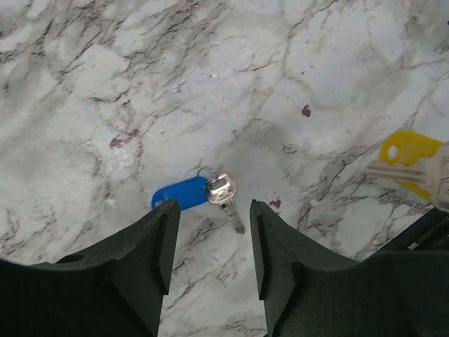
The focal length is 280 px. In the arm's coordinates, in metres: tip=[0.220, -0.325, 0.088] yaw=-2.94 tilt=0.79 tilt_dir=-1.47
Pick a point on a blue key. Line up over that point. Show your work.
Blue key: at (189, 192)
Spot straight below the gripper: (208, 188)
Error right in the image ≈ -0.015 m
Error up in the image ≈ -0.003 m
Image right, in the arm's axes = (cos(yaw), sin(yaw)) = (cos(-2.94), sin(-2.94)) = (-0.980, -0.200)
Image up, in the arm's axes = (-sin(yaw), cos(yaw)) = (0.200, -0.980)
Move = error right × image right + error up × image up = -0.015 × (-0.980, -0.200) + (-0.003) × (0.200, -0.980) = (0.014, 0.006) m
Goal = tip + move = (0.220, -0.325) + (0.014, 0.006) = (0.234, -0.319) m
Length of the move = √(0.014² + 0.006²) = 0.015 m
Lined up before moving (within 0.02 m)? 0.015 < 0.02, so yes
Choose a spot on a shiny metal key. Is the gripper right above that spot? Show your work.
Shiny metal key: at (220, 187)
Spot straight below the gripper: (208, 188)
Error right in the image ≈ 0.010 m
Error up in the image ≈ 0.000 m
Image right, in the arm's axes = (cos(yaw), sin(yaw)) = (cos(-2.94), sin(-2.94)) = (-0.980, -0.200)
Image up, in the arm's axes = (-sin(yaw), cos(yaw)) = (0.200, -0.980)
Move = error right × image right + error up × image up = 0.010 × (-0.980, -0.200) + 0.000 × (0.200, -0.980) = (-0.010, -0.002) m
Goal = tip + move = (0.220, -0.325) + (-0.010, -0.002) = (0.210, -0.327) m
Length of the move = √((-0.010)² + (-0.002)²) = 0.010 m
Lined up (within 0.02 m)? 0.010 < 0.02, so yes
